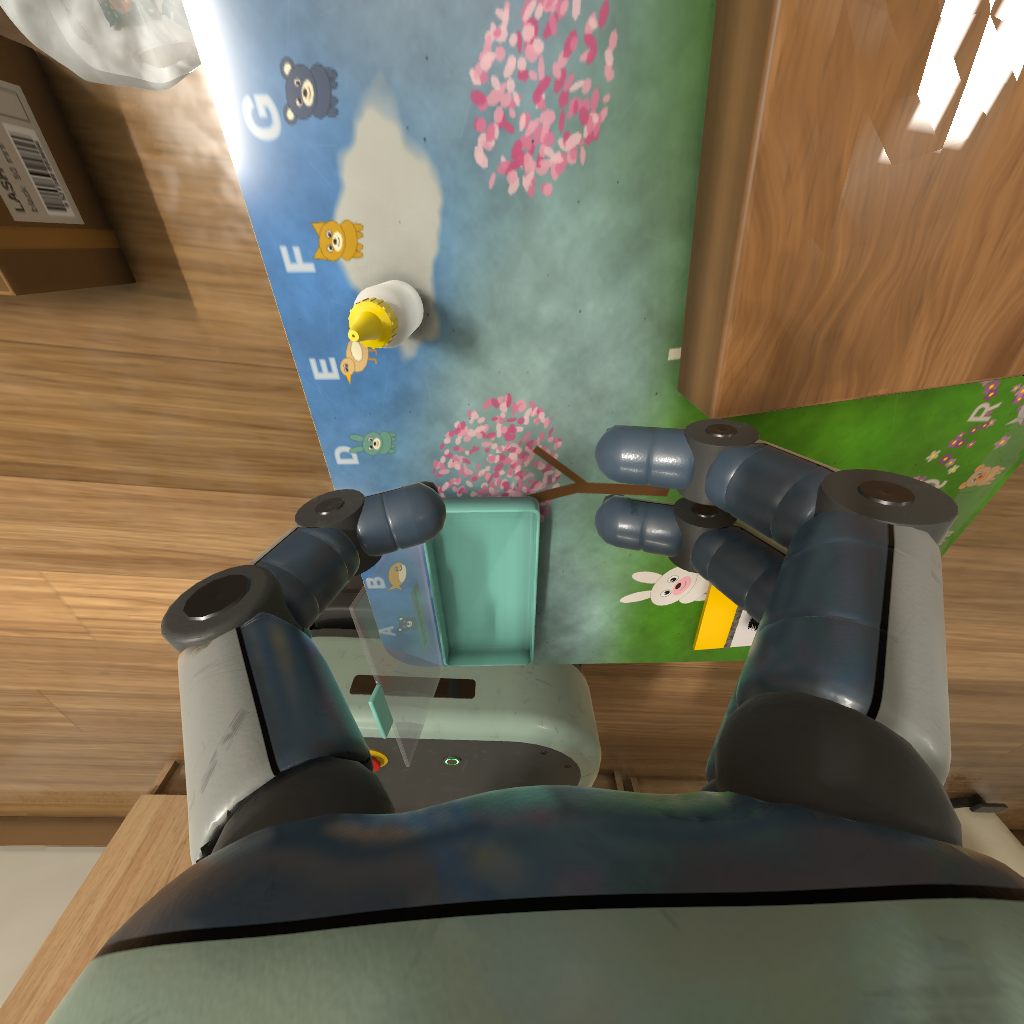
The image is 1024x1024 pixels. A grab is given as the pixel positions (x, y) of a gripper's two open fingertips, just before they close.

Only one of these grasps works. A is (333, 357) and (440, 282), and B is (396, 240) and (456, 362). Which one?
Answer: A

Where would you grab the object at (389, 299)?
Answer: [[344, 342], [421, 292]]

